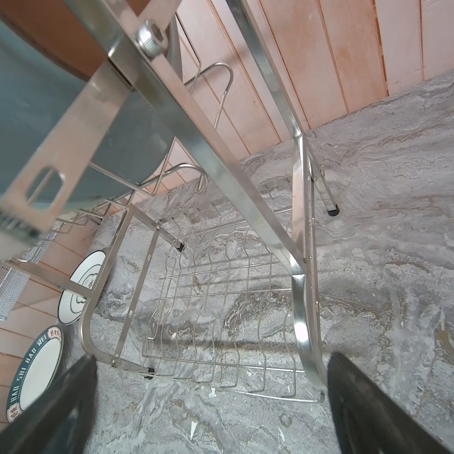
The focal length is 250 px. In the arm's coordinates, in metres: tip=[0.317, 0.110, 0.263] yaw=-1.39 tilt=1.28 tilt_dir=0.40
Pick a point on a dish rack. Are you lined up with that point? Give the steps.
Dish rack: at (227, 333)
Where the gripper would land if it went straight down: (360, 431)
Gap right in the image: about -0.145 m
Gap up in the image: about 0.120 m
Image right, in the arm's axes = (cos(yaw), sin(yaw)) = (cos(-1.39), sin(-1.39)) = (0.180, -0.984)
Image up, in the arm's axes = (-sin(yaw), cos(yaw)) = (0.984, 0.180)
Move = gap right * image right + gap up * image up = -0.145 * (0.180, -0.984) + 0.120 * (0.984, 0.180) = (0.092, 0.164) m
New position = tip + move = (0.317, 0.110) + (0.092, 0.164) = (0.409, 0.274) m
Distance to move = sqrt(0.092^2 + 0.164^2) = 0.188 m
Lined up (within 0.02 m)? 0.188 >= 0.02, so no
